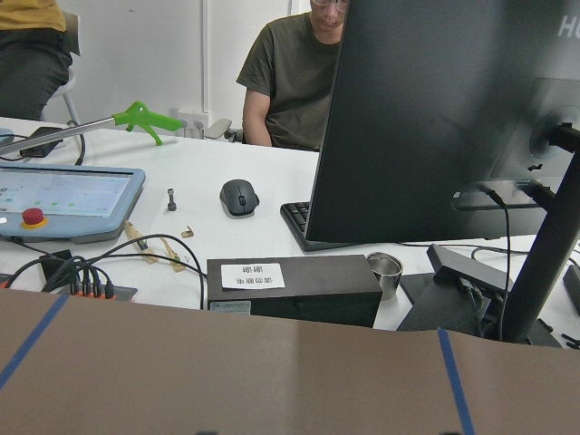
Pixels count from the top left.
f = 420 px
the spot at <357, 76> camera depth: 39.5 centimetres
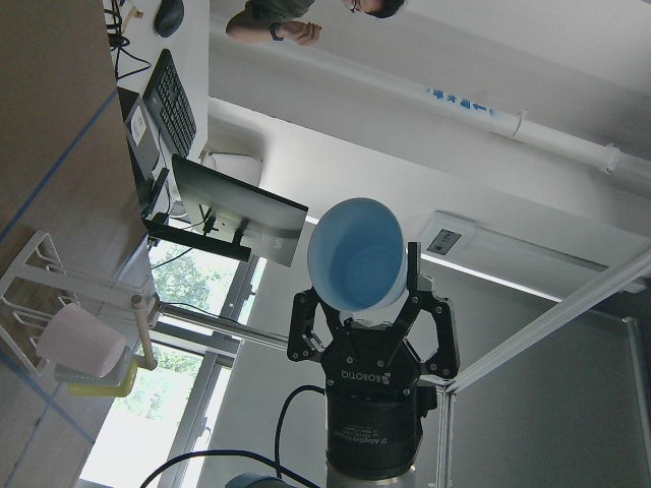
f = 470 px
the spot at <392, 162> camera depth: 243.3 centimetres
